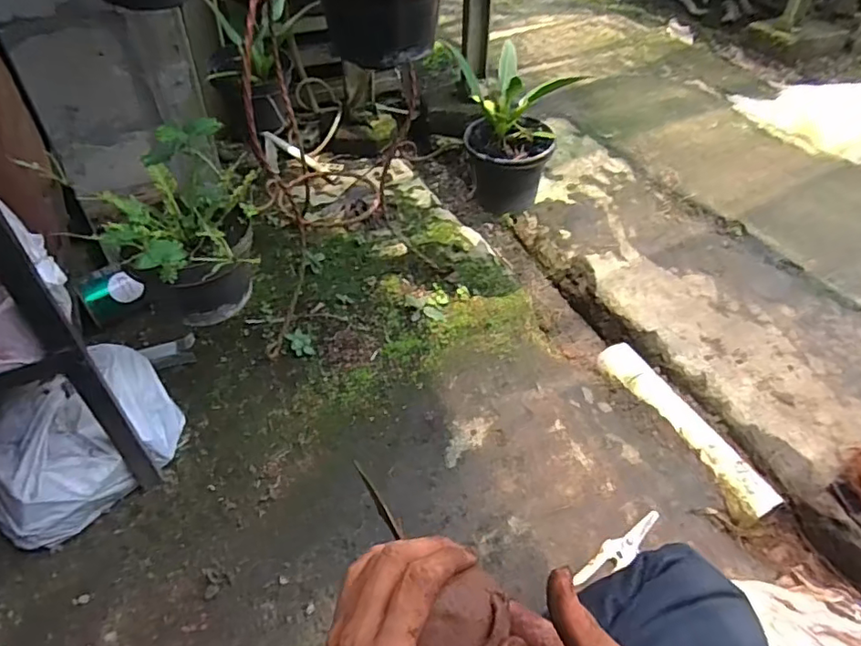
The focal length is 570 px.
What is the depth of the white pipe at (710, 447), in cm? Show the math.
Endpoints: (601, 352), (765, 516)
True size ~ 42.4 cm
Apparent size = sqrt((765 - 601)**2 + (516 - 352)**2) = 232 px
Distance = focal length * true size / apparent size = 570 * 42.4 / 232 = 104.2 cm
